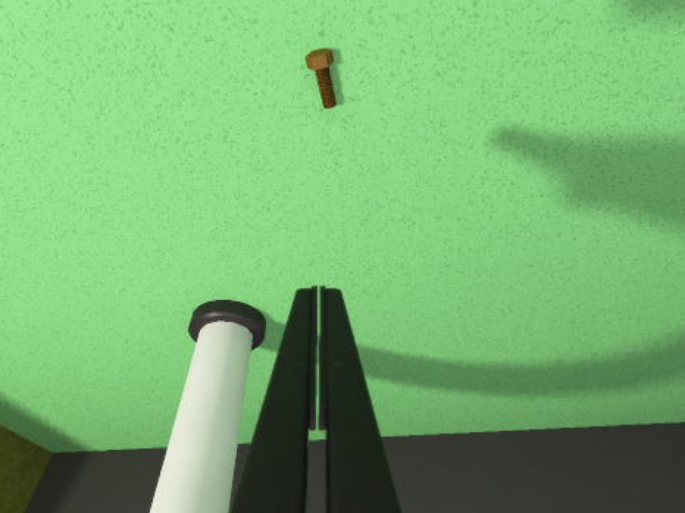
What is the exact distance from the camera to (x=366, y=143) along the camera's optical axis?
0.276 m

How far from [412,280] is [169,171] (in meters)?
0.264

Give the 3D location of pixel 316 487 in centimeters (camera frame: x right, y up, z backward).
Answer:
(-5.1, -42.2, -70.1)

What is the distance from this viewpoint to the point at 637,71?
250mm

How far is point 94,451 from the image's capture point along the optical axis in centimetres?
75.9

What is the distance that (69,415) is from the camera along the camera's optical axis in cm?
62.6

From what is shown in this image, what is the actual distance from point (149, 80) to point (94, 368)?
45.5 centimetres

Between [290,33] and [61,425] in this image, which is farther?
[61,425]

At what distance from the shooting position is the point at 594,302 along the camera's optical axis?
0.447m

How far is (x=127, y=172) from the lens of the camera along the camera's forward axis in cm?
28.2

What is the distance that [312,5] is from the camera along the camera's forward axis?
0.676 feet

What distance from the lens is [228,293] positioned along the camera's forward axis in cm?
40.2

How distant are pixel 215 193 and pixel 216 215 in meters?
0.025

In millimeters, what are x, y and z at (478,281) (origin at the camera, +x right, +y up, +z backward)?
(147, -24, -408)

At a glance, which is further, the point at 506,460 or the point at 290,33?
the point at 506,460

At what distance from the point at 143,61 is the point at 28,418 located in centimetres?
71.9

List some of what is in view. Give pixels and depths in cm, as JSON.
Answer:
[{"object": "bolt", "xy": [322, 74], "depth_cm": 22.5}]
